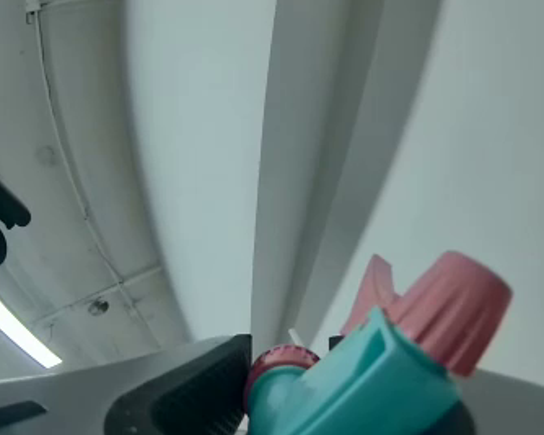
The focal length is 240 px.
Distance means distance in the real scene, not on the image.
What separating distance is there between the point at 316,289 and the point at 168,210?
873 millimetres

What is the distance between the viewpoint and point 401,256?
440 millimetres

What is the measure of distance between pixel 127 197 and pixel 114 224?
10.82 inches

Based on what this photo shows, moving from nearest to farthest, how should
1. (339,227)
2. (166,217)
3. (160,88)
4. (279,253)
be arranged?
(339,227), (279,253), (160,88), (166,217)

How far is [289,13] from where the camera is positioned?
29.0 centimetres

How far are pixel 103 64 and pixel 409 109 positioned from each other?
1.864 metres

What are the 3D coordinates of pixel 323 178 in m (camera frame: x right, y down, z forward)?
(0.116, -0.089, 0.542)

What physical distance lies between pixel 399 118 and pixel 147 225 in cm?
232.0

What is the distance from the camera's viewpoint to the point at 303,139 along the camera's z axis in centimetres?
46.1

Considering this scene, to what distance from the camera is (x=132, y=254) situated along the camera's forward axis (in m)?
2.252

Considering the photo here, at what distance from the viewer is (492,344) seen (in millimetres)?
320

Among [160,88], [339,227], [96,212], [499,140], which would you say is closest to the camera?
[499,140]

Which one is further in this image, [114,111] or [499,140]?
[114,111]

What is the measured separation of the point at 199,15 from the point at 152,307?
120.64 inches

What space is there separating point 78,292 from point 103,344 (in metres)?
0.975

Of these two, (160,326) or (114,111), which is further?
(160,326)

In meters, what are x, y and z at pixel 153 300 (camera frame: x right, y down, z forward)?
(-1.419, 0.988, 2.718)

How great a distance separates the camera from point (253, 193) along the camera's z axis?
0.471 m

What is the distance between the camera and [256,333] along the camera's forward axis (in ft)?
2.702

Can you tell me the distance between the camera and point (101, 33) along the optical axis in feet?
3.907

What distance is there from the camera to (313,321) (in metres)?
0.783

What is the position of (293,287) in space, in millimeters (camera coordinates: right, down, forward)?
(72, 234, 795)
